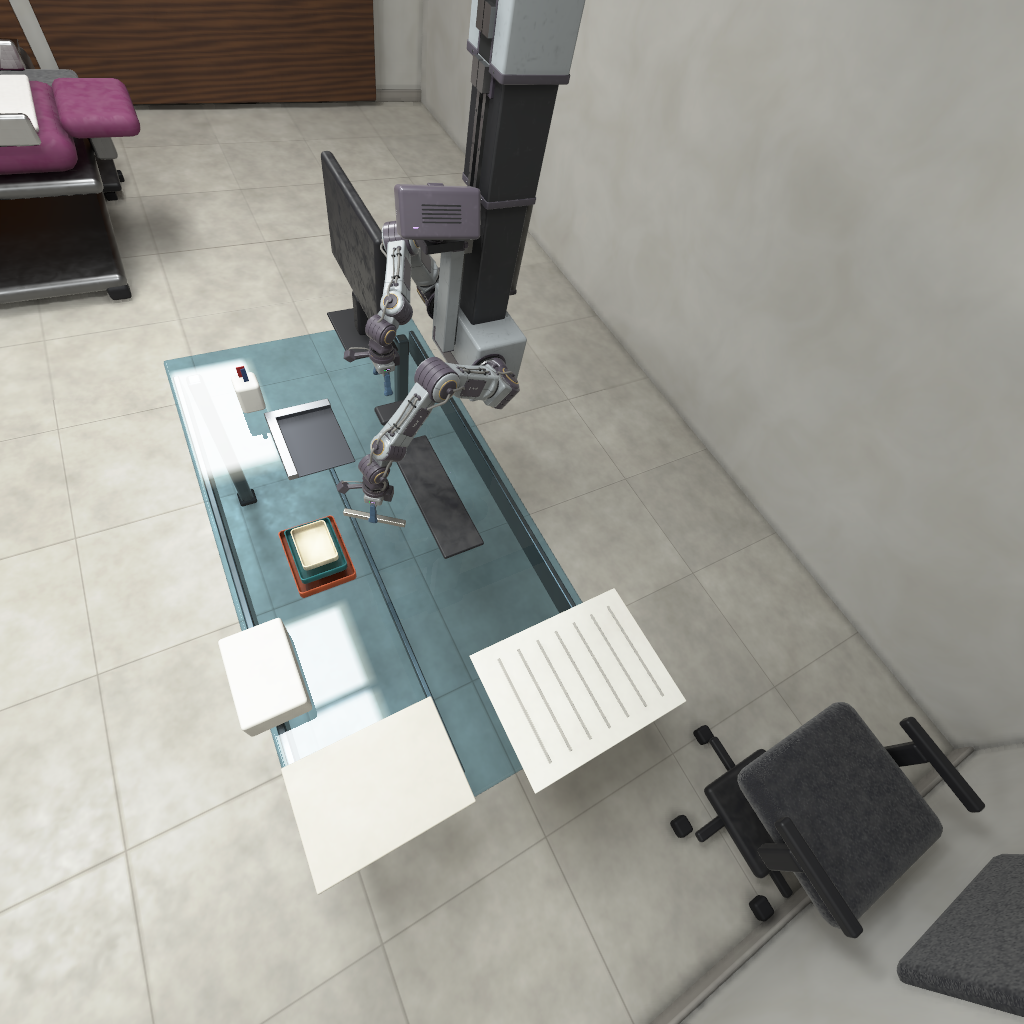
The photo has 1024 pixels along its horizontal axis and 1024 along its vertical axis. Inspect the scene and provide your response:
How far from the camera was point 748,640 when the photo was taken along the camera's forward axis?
94.73 inches

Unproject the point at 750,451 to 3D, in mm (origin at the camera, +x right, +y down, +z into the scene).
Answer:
(1258, -319, 2756)

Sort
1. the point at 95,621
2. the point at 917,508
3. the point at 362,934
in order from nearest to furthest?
the point at 362,934, the point at 95,621, the point at 917,508

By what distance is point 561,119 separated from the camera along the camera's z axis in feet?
10.506

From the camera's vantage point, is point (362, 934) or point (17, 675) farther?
point (17, 675)

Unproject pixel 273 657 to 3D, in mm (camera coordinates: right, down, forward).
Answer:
(-547, 334, 1199)

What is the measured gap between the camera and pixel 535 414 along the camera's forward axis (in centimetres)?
291.5

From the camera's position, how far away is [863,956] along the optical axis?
55.77 inches

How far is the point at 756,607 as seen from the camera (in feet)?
8.228

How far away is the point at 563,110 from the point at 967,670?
3602mm

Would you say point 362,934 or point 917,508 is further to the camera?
point 917,508

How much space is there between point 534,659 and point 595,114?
3.092 meters

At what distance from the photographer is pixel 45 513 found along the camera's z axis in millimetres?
2135

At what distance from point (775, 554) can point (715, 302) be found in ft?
4.346

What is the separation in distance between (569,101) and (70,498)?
3.355 metres

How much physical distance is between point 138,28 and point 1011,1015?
19.501 ft

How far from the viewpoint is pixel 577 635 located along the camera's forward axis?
145.2cm

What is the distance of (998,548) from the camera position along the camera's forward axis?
1.923 m

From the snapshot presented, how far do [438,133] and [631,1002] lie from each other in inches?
220.38

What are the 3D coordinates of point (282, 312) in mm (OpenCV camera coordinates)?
(-1309, -1138, 2981)

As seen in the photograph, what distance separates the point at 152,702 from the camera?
1.850 metres

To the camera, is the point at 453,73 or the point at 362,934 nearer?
the point at 362,934

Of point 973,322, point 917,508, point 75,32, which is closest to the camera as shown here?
point 973,322
